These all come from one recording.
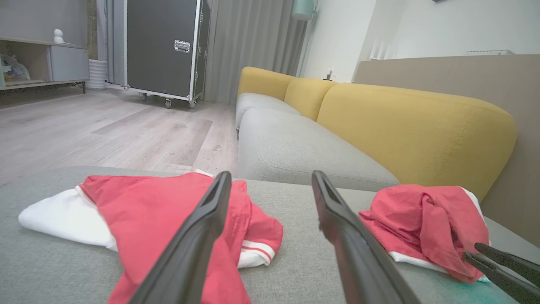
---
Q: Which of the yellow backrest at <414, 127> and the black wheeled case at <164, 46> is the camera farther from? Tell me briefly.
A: My answer is the black wheeled case.
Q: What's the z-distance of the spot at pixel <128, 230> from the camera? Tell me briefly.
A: I'd say 0.202 metres.
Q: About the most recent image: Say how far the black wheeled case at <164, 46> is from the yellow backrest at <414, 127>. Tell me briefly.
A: I get 2.364 metres.
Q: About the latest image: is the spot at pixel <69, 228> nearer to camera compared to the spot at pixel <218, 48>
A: Yes
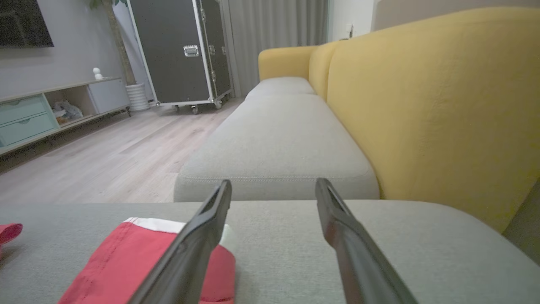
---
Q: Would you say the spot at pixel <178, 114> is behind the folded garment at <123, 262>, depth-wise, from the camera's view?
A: Yes
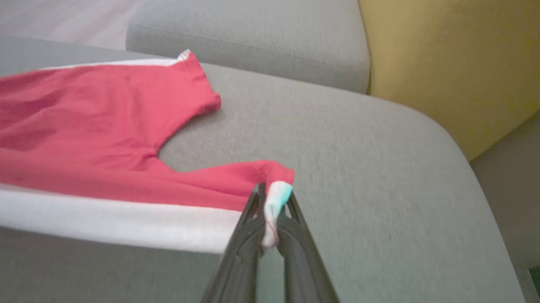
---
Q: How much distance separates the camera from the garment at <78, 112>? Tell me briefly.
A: That's 0.231 metres.
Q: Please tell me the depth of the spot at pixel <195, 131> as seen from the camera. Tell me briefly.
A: Close to 0.251 metres.
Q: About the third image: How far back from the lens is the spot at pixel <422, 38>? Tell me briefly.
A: The spot at pixel <422, 38> sits about 0.412 metres away.
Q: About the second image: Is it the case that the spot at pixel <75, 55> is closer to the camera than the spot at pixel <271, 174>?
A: No
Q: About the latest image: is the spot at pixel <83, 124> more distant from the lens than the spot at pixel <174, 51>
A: No
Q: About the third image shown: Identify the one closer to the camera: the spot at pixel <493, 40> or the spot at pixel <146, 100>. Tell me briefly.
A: The spot at pixel <146, 100> is closest.
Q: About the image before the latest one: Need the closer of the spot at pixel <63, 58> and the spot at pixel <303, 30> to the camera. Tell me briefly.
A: The spot at pixel <63, 58> is nearer.
